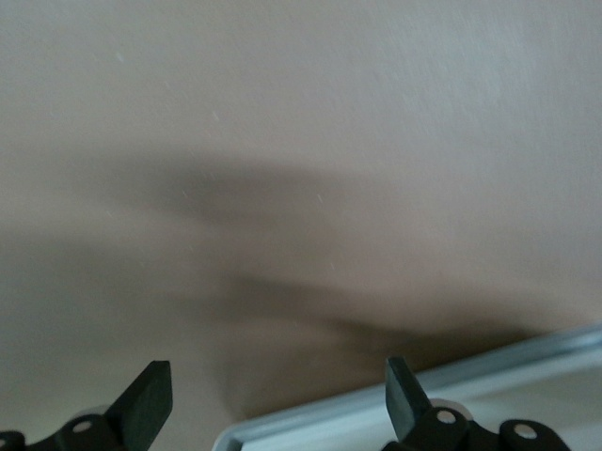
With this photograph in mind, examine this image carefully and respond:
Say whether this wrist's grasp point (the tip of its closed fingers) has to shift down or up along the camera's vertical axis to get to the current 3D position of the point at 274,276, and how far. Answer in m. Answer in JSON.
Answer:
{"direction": "up", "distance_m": 0.031}

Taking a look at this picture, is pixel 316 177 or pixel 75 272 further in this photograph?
pixel 75 272

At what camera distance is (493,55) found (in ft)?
0.634

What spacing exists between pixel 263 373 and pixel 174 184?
148 mm

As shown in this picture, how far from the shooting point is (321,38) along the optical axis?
198mm

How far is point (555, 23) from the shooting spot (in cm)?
18.6

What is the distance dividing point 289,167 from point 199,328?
0.132 metres

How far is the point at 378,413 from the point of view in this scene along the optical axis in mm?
240

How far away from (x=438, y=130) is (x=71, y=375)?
1.043ft

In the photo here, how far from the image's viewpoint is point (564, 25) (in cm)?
18.6

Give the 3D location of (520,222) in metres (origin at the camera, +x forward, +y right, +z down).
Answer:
(0.217, 0.130, -0.004)

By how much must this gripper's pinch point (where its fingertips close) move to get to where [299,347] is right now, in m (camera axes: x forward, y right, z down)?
(0.091, 0.007, 0.020)

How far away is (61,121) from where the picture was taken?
0.738 ft

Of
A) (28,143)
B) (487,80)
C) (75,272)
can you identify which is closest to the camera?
(487,80)

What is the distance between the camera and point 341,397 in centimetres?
26.2

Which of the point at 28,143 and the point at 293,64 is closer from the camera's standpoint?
the point at 293,64

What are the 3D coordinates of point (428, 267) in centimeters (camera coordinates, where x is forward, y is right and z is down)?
(23.0, 7.9, 2.4)

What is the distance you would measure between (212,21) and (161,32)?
3.0 centimetres

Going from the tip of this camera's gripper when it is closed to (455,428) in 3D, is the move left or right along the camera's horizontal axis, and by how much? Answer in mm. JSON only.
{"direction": "right", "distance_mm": 52}

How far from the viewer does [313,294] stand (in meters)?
0.243

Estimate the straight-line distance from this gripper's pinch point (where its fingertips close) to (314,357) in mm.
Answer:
99

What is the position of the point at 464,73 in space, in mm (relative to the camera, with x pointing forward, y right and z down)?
(197, 87, -85)

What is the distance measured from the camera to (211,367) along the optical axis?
268 mm

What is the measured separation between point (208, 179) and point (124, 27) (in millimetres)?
97

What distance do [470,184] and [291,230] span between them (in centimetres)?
11.1

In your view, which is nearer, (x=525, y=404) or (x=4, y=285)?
(x=525, y=404)

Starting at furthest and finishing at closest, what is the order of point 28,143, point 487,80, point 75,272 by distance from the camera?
point 75,272, point 28,143, point 487,80
